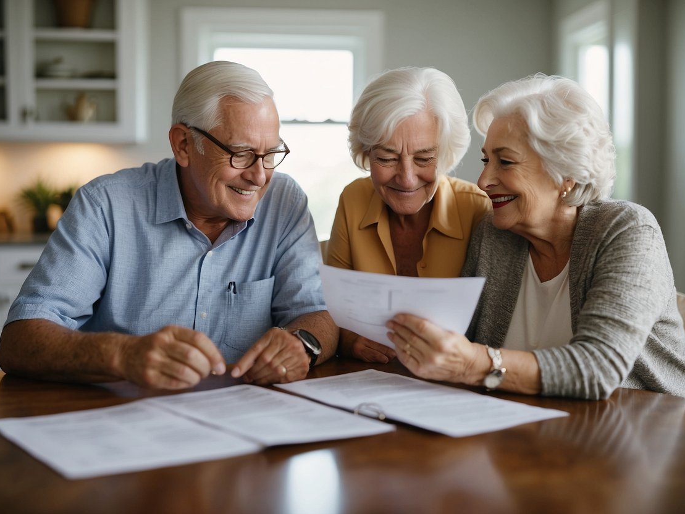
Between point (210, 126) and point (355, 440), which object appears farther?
point (210, 126)

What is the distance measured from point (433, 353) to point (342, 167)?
3.73m

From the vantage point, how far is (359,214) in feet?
6.67

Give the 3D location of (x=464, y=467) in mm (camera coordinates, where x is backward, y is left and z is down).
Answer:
(-936, -163, 280)

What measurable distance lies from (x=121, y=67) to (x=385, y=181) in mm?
2993

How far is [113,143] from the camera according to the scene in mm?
4570

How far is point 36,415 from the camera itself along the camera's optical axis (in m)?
1.15

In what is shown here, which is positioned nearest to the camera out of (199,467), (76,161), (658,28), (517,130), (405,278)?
(199,467)

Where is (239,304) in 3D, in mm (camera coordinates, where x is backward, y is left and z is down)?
(-1830, 269, 123)

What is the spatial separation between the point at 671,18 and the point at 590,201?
261 cm

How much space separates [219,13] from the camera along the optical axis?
4597 millimetres

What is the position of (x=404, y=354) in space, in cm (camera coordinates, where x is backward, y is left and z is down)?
(-129, -11, 18)

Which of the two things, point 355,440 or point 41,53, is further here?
point 41,53

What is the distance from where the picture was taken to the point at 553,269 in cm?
174

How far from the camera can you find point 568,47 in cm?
466

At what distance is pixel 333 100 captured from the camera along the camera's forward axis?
4898 mm

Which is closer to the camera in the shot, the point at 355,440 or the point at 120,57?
the point at 355,440

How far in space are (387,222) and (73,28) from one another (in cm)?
313

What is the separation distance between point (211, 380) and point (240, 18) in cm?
373

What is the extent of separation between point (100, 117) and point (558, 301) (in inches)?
139

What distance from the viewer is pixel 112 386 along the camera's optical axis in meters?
1.34

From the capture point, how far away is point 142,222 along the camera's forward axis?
1.80 metres

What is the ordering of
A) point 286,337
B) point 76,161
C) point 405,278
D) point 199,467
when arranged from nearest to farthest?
point 199,467 < point 405,278 < point 286,337 < point 76,161
